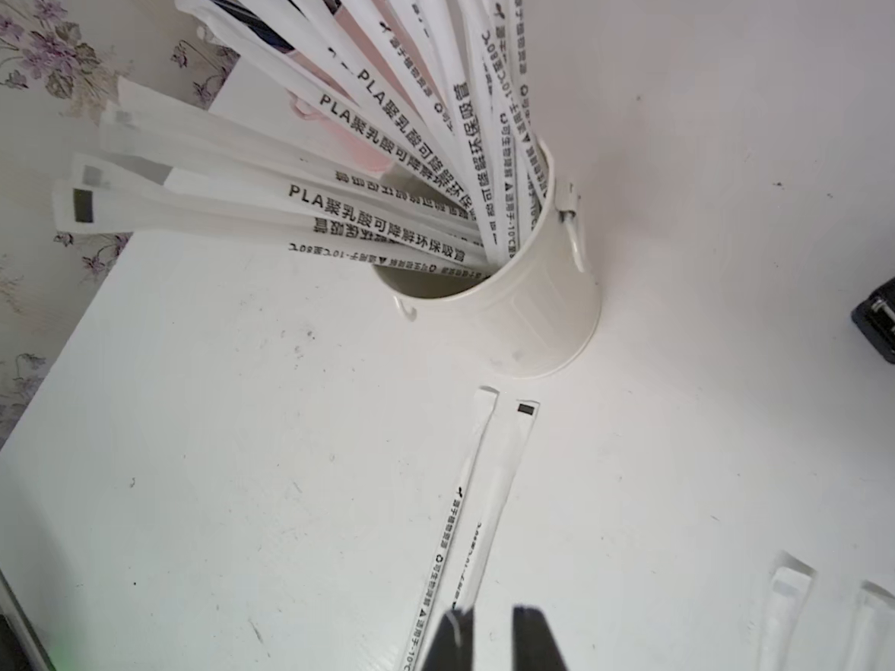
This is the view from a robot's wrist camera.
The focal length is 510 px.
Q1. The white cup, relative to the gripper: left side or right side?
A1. right

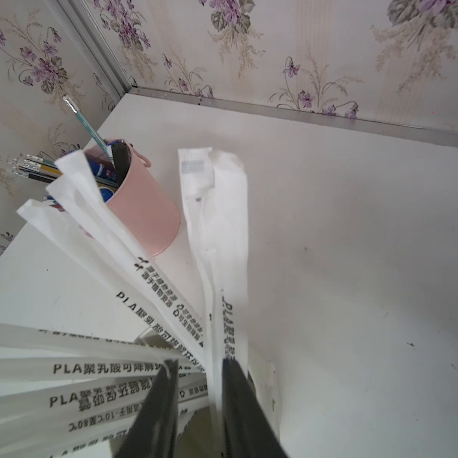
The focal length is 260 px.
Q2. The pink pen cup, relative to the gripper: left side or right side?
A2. left

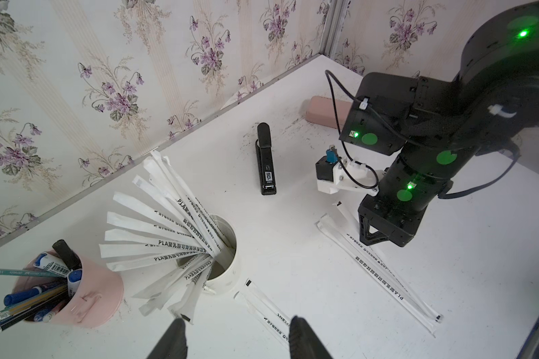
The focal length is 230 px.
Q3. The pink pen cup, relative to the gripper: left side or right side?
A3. left

